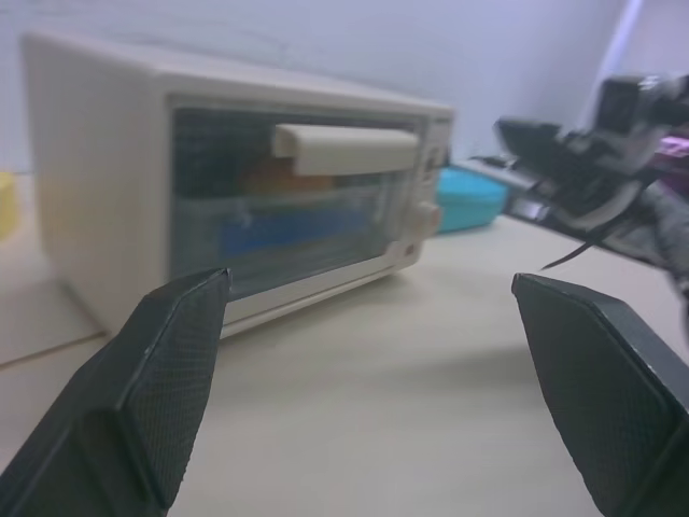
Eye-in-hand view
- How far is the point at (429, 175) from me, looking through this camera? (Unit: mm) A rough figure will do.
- 397mm
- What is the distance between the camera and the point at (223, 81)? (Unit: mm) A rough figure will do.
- 208mm
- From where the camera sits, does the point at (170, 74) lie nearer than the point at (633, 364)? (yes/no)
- no
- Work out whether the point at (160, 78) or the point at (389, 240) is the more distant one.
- the point at (389, 240)
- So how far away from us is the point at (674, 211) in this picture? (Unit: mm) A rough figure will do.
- 309mm
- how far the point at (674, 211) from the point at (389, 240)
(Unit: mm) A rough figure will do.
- 221mm
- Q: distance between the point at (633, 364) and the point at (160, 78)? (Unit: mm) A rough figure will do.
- 196mm
